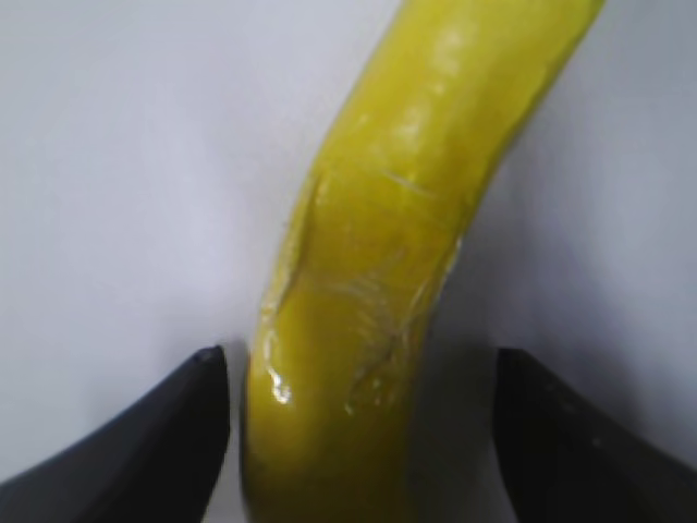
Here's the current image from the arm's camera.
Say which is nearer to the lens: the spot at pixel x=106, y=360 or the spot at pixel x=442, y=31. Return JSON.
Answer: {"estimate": "spot at pixel x=442, y=31"}
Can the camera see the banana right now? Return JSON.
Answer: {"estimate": true}
